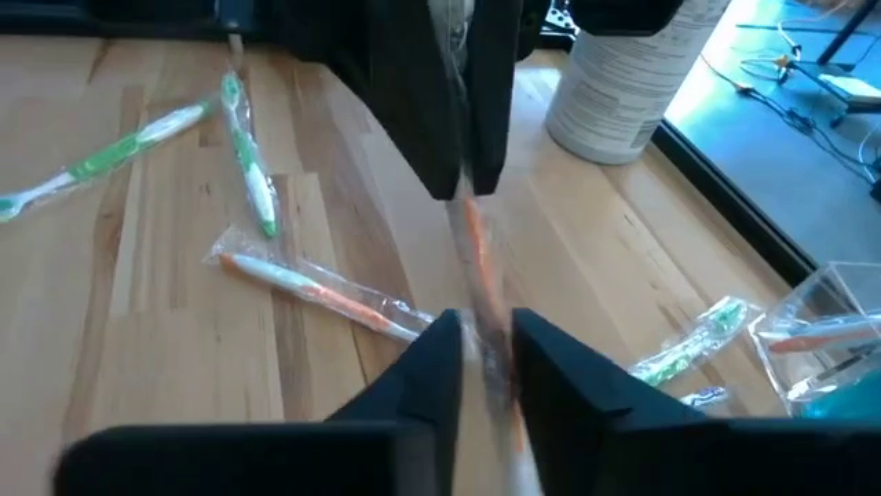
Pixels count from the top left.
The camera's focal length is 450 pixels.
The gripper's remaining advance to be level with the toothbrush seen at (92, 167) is 22cm.
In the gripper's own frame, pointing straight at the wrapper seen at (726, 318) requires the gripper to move down.
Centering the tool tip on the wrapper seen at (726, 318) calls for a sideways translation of 19cm right.
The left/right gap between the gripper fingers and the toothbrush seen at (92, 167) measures 27cm left.
